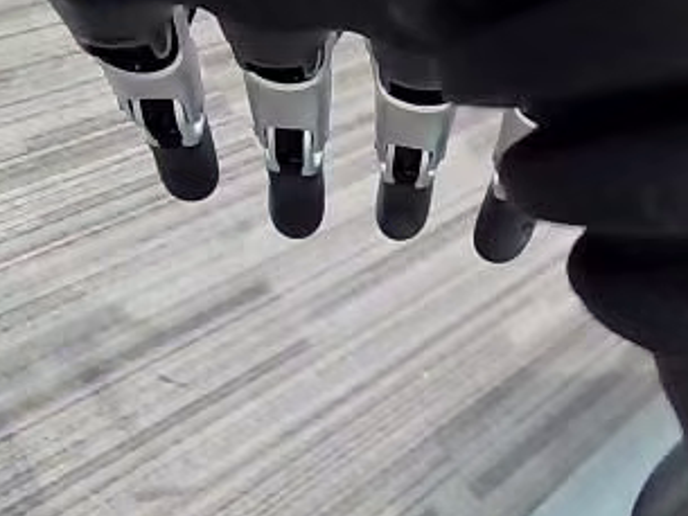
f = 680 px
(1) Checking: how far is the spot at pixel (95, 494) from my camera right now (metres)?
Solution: Roughly 0.570 m
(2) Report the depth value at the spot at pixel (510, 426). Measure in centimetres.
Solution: Roughly 70.3 cm
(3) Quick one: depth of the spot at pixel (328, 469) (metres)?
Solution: Roughly 0.631 m
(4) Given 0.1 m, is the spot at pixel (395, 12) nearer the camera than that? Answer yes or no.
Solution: Yes
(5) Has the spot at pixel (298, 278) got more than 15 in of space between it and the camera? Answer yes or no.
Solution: Yes
